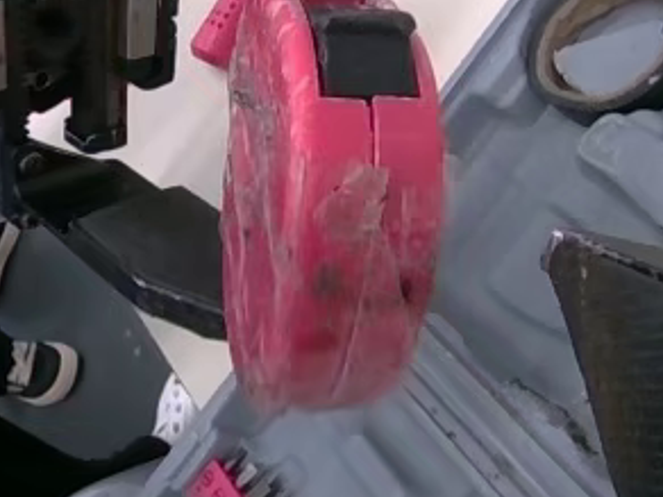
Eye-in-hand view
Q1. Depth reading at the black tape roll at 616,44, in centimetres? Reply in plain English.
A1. Measured from the camera, the black tape roll at 616,44 is 24.3 cm away.

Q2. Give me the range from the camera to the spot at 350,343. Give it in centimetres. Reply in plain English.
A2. Looking through the camera, the spot at 350,343 is about 11.2 cm away.

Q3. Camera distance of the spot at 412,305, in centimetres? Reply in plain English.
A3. The distance from the camera to the spot at 412,305 is 11.1 cm.

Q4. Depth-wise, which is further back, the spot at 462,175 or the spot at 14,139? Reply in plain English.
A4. As for the spot at 462,175 and the spot at 14,139, the farther away is the spot at 462,175.

